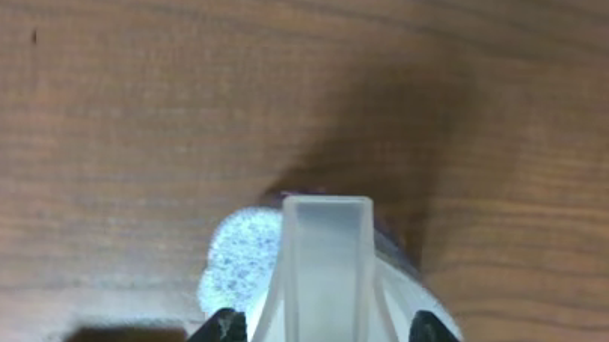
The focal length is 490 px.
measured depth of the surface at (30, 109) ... 242 millimeters
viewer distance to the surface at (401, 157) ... 232 millimeters
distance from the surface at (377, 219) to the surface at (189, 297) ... 98 millimeters
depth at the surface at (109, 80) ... 239 millimeters
